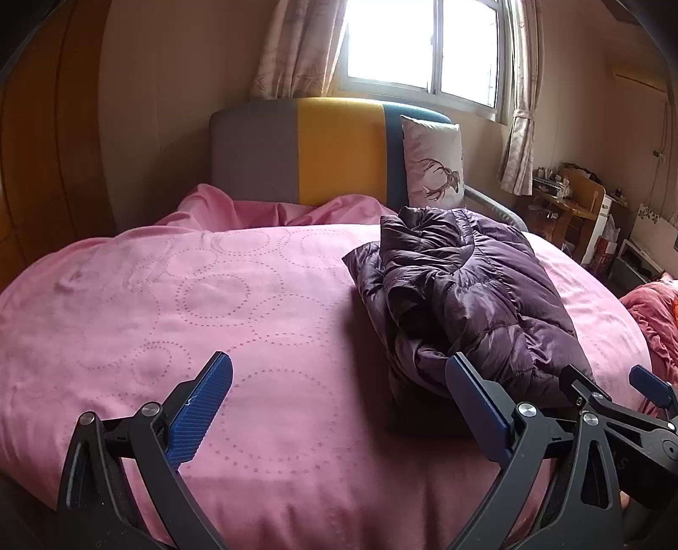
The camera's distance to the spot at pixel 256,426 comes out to 19.2 centimetres.
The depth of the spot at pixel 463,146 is 136.9 centimetres.
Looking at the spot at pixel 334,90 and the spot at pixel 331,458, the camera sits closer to the spot at pixel 331,458.
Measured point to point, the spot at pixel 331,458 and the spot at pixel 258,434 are 6.5 centimetres apart.
